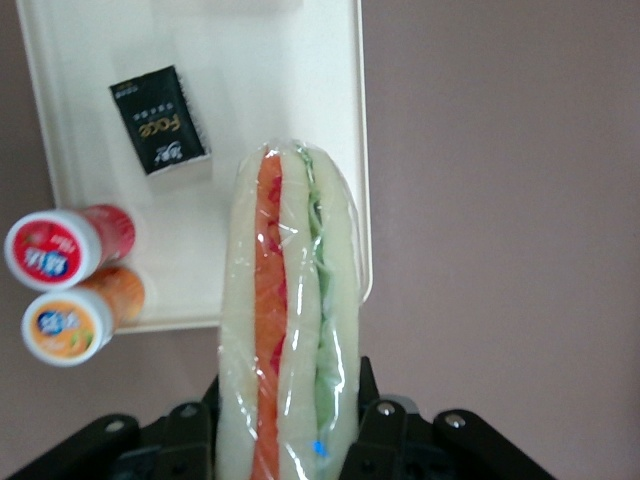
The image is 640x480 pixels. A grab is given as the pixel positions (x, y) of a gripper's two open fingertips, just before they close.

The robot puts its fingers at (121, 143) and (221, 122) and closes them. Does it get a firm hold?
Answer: Yes

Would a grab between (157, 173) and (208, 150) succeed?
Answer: No

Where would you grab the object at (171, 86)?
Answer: [[125, 139], [209, 110]]

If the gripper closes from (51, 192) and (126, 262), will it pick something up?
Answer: Yes

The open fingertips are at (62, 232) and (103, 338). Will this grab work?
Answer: No

